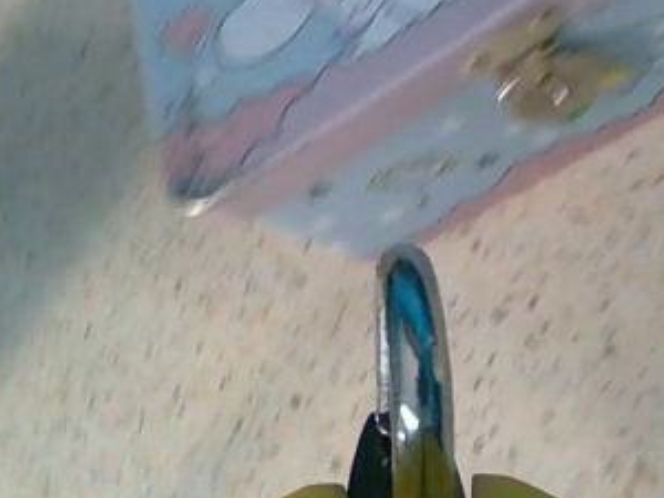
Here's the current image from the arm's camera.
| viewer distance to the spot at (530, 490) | 8.8 centimeters |
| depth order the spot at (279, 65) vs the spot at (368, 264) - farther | the spot at (368, 264) |
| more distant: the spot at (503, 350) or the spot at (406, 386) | the spot at (503, 350) |
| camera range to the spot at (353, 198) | 21.4 centimeters |
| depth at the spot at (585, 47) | 17.9 centimeters |
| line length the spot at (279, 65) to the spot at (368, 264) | 8.3 centimeters |
